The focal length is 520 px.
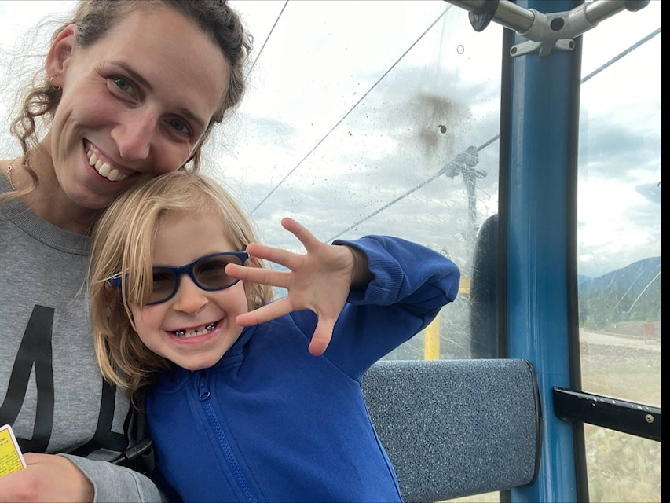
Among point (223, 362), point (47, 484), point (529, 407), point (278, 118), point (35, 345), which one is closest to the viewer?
point (47, 484)

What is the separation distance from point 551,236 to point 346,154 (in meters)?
0.63

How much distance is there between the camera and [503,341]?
1.52 meters

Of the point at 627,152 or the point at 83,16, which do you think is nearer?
the point at 83,16

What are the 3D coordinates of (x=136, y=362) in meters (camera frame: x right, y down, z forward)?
(-0.29, 0.16, 0.74)

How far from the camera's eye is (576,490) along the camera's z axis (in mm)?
1407

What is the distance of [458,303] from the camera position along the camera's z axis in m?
1.51

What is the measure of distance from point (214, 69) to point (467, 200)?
97 cm

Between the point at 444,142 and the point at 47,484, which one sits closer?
the point at 47,484

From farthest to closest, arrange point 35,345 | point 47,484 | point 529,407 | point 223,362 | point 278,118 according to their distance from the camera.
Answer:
point 529,407, point 278,118, point 223,362, point 35,345, point 47,484

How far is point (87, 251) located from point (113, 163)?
0.52ft

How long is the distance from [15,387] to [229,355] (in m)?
0.28

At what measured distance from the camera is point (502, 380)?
1350 millimetres

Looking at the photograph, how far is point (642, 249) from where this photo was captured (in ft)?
4.23

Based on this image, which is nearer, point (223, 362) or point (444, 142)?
point (223, 362)

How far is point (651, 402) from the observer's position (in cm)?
123

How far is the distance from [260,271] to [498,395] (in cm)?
96

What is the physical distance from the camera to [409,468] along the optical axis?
1153 millimetres

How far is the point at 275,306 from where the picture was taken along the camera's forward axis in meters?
0.60

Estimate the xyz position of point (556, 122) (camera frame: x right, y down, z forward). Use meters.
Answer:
(0.61, -0.36, 1.43)

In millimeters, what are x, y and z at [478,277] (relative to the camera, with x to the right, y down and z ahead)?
(423, 75, 1528)

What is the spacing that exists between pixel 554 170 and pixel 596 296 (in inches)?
14.2

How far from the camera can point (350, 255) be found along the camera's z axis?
2.21ft
